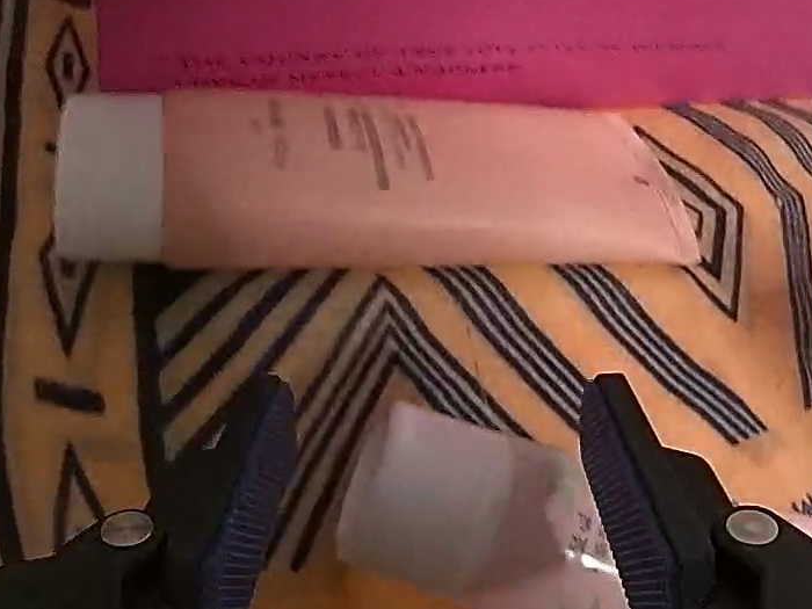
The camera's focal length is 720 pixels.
Query: is the pale pink tube near (200, 174) thinner than 30 millimetres across
Return a boolean.
Result: False
